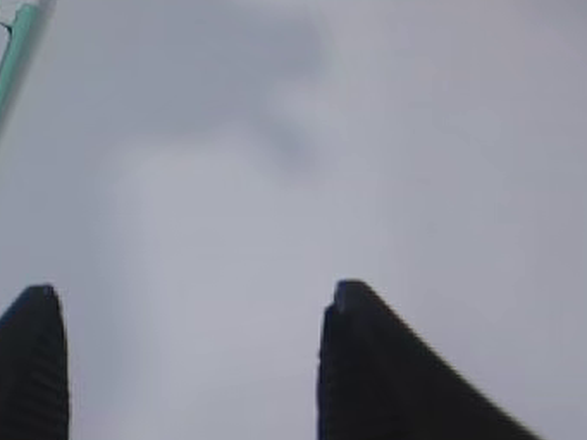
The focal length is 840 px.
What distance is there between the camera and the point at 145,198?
29.1cm

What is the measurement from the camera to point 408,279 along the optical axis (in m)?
0.303

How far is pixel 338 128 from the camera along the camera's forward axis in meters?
0.295

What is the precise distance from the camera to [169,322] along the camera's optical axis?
0.973 feet

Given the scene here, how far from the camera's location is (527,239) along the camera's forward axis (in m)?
0.306

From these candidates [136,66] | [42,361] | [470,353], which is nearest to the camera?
[42,361]

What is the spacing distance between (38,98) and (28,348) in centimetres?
20.3

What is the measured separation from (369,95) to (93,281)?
4.55 inches

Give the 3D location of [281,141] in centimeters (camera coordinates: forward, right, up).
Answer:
(29.3, -0.4, 2.7)

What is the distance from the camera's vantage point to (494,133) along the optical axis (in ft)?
0.986

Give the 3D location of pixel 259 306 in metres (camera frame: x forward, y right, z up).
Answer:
(0.299, -0.012, -0.030)

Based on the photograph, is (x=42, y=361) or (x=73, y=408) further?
(x=73, y=408)

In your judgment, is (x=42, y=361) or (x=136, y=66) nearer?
(x=42, y=361)

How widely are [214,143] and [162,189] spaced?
2.4 centimetres

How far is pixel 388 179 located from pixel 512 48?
6.2cm

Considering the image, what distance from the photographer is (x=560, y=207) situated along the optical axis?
0.306 metres

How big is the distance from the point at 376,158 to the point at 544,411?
0.342 ft

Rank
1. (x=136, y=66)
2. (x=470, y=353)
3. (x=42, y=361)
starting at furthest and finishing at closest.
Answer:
(x=470, y=353), (x=136, y=66), (x=42, y=361)

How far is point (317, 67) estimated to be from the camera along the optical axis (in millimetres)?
292

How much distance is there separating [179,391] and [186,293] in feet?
0.112

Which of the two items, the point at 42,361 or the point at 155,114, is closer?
the point at 42,361

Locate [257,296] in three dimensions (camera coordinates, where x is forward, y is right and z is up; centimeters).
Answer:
(29.9, -1.3, -2.6)

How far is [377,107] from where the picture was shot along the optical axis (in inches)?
11.62
